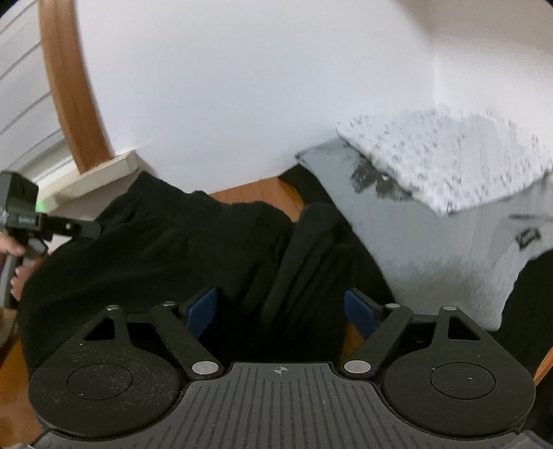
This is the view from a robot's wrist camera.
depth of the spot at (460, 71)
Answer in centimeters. 32.2cm
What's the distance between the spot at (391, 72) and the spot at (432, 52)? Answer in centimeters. 12.1cm
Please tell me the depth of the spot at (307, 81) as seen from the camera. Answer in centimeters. 36.2cm
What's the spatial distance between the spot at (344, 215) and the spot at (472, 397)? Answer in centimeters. 23.5cm
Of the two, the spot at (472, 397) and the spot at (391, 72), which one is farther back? the spot at (391, 72)
